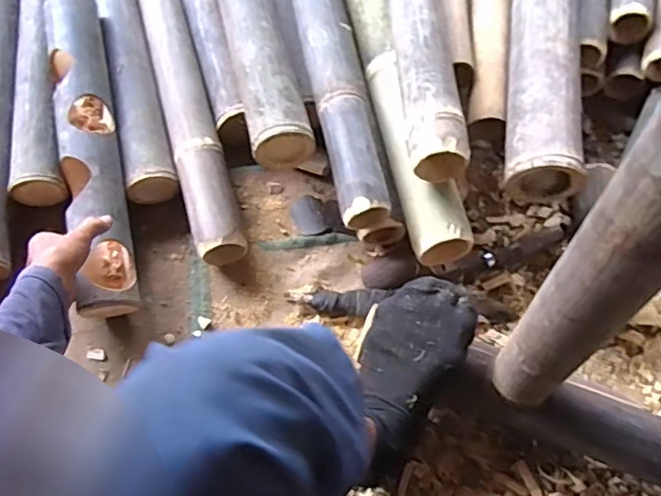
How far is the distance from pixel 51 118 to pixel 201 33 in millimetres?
260

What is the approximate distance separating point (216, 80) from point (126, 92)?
0.432 ft

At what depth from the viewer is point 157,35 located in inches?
33.07

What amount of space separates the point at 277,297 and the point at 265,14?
1.291ft

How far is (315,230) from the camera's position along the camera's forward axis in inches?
31.17

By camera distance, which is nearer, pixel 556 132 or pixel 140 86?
pixel 556 132

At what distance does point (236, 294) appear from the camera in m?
0.752

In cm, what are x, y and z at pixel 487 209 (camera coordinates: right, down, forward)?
(21.6, -5.4, 82.8)

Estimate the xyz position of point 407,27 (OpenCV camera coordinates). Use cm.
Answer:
(9.6, -28.9, 76.2)

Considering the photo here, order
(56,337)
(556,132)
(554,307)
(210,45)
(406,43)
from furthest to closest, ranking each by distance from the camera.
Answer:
(210,45)
(406,43)
(556,132)
(56,337)
(554,307)

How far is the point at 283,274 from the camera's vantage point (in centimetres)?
76.3

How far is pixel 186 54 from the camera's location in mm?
838

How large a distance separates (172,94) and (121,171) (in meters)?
0.138

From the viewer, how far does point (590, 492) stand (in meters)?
0.674

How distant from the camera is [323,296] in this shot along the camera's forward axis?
2.422 feet

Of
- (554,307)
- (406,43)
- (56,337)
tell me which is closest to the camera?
(554,307)

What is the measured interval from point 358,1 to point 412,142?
32.0 centimetres

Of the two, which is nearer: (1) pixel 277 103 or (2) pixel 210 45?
(1) pixel 277 103

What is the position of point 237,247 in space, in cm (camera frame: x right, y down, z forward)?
(-12.5, 0.0, 72.9)

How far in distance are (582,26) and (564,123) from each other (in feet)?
0.666

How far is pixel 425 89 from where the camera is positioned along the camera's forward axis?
0.701 m

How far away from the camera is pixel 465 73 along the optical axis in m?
0.811

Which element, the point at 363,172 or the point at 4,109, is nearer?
the point at 363,172
